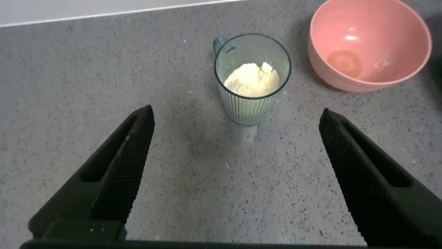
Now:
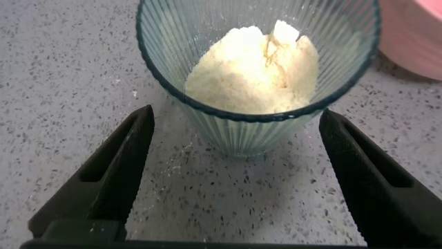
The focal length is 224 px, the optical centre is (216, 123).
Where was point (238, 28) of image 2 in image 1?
[246, 63]
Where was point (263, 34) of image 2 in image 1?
[257, 67]
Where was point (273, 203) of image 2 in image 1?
[260, 147]
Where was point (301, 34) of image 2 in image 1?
[273, 68]
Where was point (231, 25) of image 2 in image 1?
[243, 62]
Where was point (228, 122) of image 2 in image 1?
[240, 99]
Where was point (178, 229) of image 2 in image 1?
[214, 158]
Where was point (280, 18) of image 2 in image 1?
[264, 61]
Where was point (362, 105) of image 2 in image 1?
[309, 102]
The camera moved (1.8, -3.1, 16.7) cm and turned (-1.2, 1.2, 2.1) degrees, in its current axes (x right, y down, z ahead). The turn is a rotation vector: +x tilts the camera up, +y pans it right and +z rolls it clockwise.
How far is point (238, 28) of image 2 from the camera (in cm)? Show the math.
In image 1: (246, 63)
Lens distortion: small
Without the rotation = (246, 63) rotated by (1.2, -1.2, -2.1) degrees = (239, 57)
Disparity in y = 57 - 28 = 29 px
Pixels from centre = 57 - 123 = -66 px
Depth = (focal length * move down - pixels from centre * move ahead) / disparity = (224 * (-3.1) - (-66) * 16.7) / 29 = (-694.4 - (-1102.2)) / 29 = 407.8 / 29 = 14.1 cm
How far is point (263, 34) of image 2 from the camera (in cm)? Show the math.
In image 1: (257, 67)
Lens distortion: small
Without the rotation = (257, 67) rotated by (1.2, -1.2, -2.1) degrees = (250, 61)
Disparity in y = 61 - 34 = 27 px
Pixels from centre = 61 - 123 = -62 px
Depth = (focal length * move down - pixels from centre * move ahead) / disparity = (224 * (-3.1) - (-62) * 16.7) / 27 = (-694.4 - (-1035.4)) / 27 = 341 / 27 = 12.6 cm
